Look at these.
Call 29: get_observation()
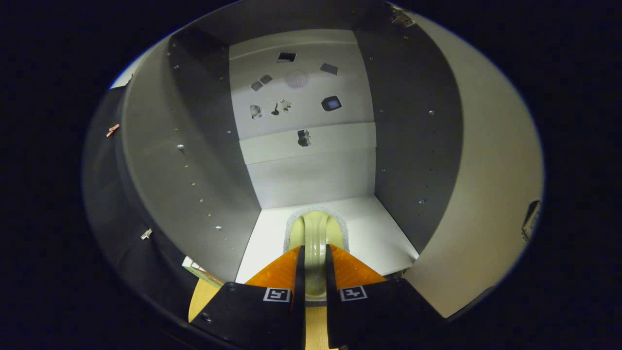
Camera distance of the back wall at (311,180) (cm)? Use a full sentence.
The camera's distance to the back wall at (311,180) comes out to 42.1 cm.
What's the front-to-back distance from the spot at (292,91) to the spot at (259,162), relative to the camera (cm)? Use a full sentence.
With the spot at (292,91) set to zero depth, the spot at (259,162) sits at 7.1 cm.
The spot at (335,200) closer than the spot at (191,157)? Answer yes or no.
no
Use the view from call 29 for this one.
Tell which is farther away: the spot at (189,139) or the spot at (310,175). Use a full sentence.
Comparing the spot at (189,139) with the spot at (310,175), the object at greater depth is the spot at (310,175).
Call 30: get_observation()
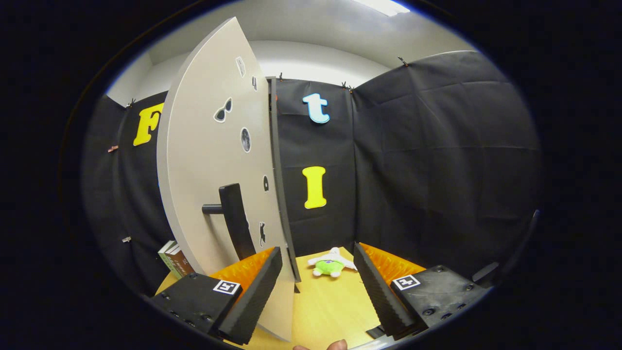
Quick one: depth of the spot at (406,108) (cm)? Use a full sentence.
The depth of the spot at (406,108) is 78.0 cm.
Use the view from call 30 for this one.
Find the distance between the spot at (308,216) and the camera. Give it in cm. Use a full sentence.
Seen from the camera, the spot at (308,216) lies at a depth of 123.6 cm.
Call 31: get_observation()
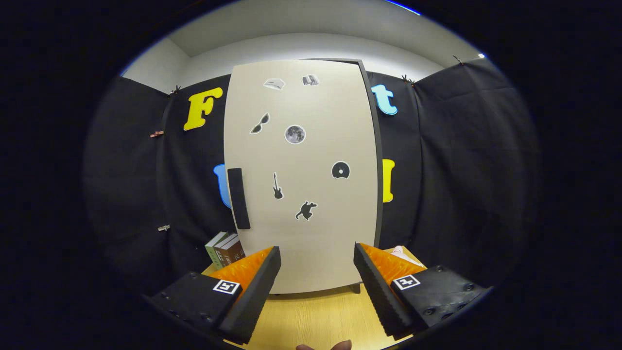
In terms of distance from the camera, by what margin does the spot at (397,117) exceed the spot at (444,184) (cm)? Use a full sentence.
Along the optical axis, the spot at (397,117) is offset behind the spot at (444,184) by 18.8 cm.
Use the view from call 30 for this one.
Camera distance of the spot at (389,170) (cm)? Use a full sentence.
The photo places the spot at (389,170) at a depth of 102.3 cm.
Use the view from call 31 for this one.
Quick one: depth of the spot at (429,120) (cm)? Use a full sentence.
The spot at (429,120) appears at a camera distance of 96.0 cm.
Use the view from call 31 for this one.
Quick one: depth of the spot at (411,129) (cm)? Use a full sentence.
The camera depth at the spot at (411,129) is 107.2 cm.
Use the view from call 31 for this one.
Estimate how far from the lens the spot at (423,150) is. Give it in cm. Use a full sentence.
The range from the camera to the spot at (423,150) is 107.9 cm.
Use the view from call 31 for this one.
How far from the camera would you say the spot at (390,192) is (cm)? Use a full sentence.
The distance between the lens and the spot at (390,192) is 111.4 cm.
